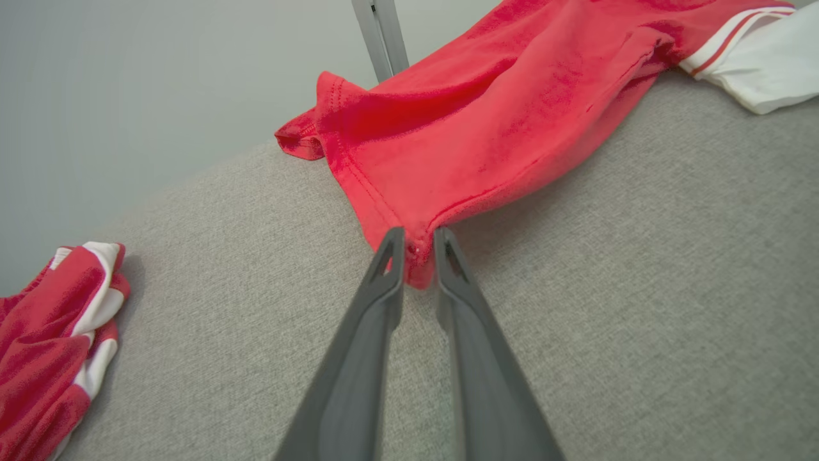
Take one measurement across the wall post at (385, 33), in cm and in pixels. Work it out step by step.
Physical size ~ 7.6 cm
Endpoints: (364, 41), (400, 29)
Apparent size = sqrt((400 - 364)**2 + (41 - 29)**2) = 38 px
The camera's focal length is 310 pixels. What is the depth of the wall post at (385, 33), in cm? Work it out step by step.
Distance from the camera = focal length * physical size / apparent size = 310 * 7.6 / 38 = 62.0 cm
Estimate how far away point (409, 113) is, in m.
0.225
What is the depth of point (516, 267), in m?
0.152
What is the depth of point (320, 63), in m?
0.590
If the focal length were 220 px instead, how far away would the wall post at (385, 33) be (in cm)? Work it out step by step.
Distance from the camera = focal length * physical size / apparent size = 220 * 7.6 / 38 = 44.0 cm
